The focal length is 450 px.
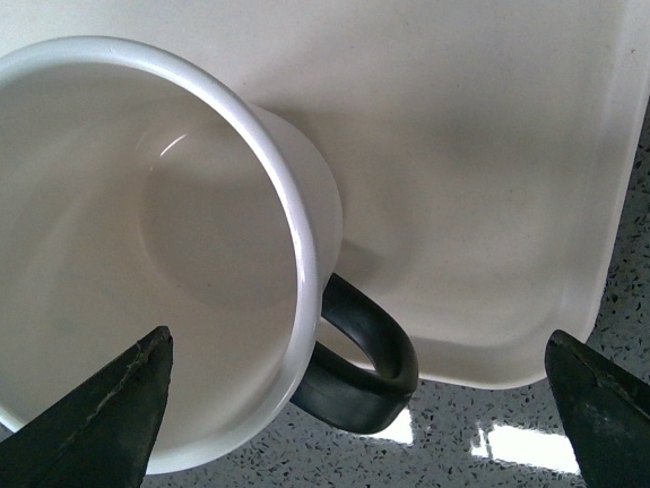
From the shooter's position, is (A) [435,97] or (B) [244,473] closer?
(A) [435,97]

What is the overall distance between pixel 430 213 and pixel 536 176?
39 mm

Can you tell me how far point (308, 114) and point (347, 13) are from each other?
3.8 cm

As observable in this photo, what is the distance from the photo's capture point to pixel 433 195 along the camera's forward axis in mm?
166

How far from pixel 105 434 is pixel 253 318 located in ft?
0.35

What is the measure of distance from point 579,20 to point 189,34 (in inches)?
5.46

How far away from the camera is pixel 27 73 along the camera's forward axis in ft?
0.30

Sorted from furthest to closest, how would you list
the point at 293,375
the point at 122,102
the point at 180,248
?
the point at 180,248 > the point at 122,102 > the point at 293,375

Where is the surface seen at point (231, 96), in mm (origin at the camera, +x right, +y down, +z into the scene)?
(-17, -27, 83)

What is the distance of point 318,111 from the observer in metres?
0.17

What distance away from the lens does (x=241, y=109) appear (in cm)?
8.3

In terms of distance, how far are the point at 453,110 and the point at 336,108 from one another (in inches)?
1.67

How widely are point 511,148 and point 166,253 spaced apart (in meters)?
0.14

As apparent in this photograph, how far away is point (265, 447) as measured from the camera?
196 millimetres

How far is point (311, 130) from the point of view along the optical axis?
169 mm

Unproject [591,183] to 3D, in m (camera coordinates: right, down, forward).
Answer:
(0.093, -0.021, 0.156)

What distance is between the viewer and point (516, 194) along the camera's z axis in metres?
0.16

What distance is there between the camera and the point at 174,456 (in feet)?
0.33

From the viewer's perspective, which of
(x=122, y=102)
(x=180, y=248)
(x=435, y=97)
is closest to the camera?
(x=122, y=102)

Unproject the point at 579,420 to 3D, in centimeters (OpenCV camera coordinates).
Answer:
(5.0, 3.5, 8.9)

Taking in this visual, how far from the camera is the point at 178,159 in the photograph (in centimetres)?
17.8

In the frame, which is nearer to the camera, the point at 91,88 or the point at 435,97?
the point at 91,88

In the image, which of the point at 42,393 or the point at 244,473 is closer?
the point at 42,393
